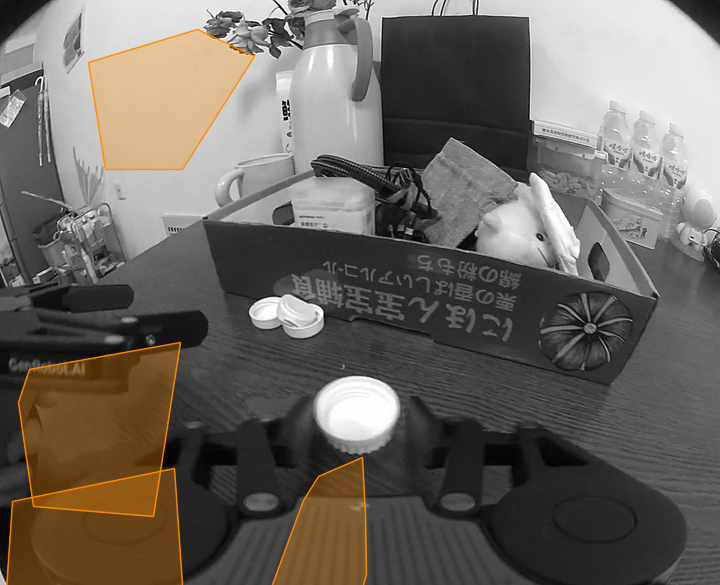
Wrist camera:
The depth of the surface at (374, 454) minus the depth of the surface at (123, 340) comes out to 5.1 cm.
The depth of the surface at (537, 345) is 18.4 cm.
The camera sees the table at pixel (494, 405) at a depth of 17.6 cm.
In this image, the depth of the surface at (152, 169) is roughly 100.2 cm.
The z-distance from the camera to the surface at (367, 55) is 32.1 cm.
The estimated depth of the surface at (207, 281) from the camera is 30.9 cm.
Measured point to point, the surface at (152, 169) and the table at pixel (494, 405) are 137.0 cm apart.
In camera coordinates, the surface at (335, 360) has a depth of 21.2 cm.
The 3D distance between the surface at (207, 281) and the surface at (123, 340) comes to 21.9 cm.
